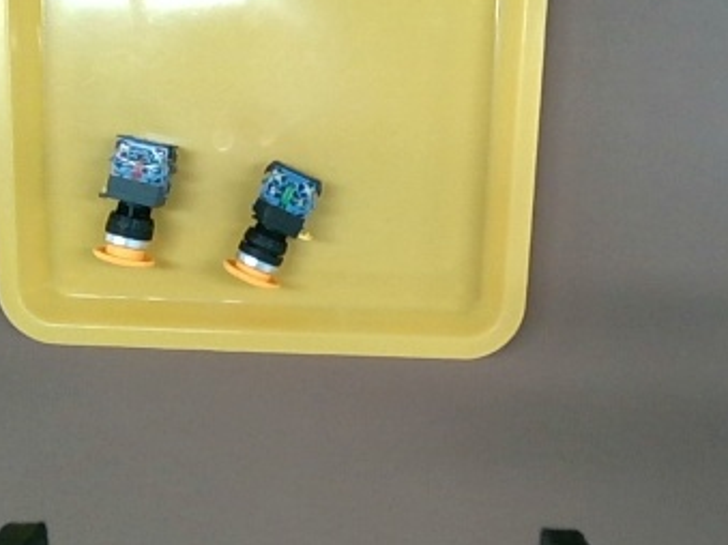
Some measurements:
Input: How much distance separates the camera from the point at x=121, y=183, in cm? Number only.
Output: 50.4
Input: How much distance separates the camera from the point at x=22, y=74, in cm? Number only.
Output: 51.0
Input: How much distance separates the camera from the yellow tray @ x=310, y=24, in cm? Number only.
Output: 51.5
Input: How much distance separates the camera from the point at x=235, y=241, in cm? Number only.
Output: 54.4
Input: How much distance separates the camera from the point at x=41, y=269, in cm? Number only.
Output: 54.3
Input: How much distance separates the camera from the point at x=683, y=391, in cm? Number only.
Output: 56.2
